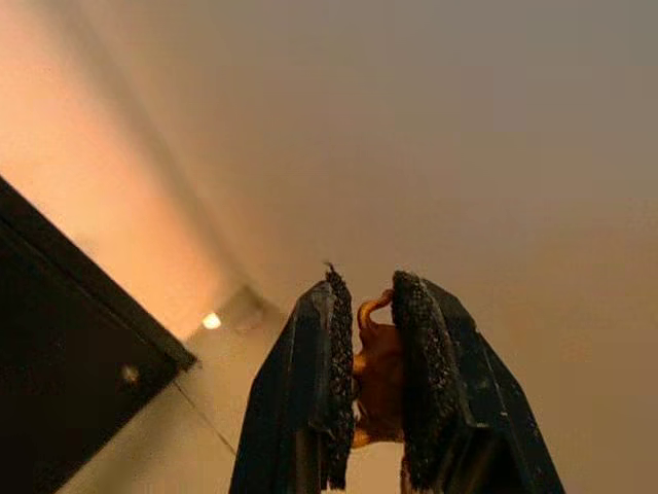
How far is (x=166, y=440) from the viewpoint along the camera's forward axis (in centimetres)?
84.8

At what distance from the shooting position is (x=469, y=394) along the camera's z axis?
2.74 inches

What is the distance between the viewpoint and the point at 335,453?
73 millimetres

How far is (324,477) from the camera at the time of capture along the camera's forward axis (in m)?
0.073

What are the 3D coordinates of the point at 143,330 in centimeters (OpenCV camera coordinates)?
(-38.5, 18.4, 86.1)

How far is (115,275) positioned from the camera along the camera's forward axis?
0.824 m

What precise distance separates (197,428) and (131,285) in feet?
1.069

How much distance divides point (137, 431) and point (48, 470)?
0.173 m

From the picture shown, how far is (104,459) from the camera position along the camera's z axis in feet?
2.747

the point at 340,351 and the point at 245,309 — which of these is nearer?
the point at 340,351

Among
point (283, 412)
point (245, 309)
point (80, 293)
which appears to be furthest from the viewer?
point (245, 309)

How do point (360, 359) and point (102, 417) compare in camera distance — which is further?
point (102, 417)

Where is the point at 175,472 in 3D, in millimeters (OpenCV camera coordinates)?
(-300, 450, 810)

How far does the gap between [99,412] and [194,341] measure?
0.233 meters

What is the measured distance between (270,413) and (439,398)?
0.095 ft

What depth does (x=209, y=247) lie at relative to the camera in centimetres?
91.5

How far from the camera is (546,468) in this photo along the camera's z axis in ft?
0.207

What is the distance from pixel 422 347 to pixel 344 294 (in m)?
0.023

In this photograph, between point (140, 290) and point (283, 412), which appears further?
point (140, 290)

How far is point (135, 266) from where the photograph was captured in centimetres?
83.6

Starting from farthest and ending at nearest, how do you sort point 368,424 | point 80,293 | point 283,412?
point 80,293 → point 368,424 → point 283,412

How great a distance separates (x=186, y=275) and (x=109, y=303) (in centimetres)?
16.4

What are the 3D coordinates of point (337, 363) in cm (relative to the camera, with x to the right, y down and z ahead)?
(0.2, 2.3, 7.9)
